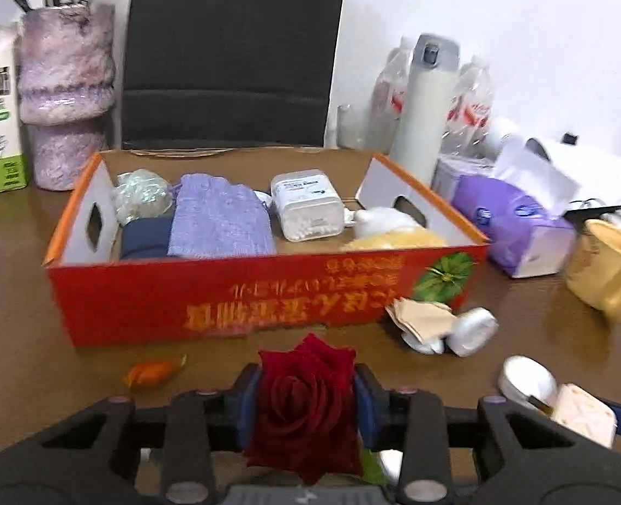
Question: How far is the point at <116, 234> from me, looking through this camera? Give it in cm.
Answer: 37.1

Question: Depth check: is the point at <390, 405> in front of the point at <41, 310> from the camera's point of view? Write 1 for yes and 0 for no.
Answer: 1

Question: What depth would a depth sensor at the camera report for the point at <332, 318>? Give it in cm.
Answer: 30.6

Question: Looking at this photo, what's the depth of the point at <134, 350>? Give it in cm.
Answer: 26.1

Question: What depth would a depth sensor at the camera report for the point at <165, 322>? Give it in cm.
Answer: 25.9

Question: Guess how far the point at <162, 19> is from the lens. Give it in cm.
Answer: 39.9

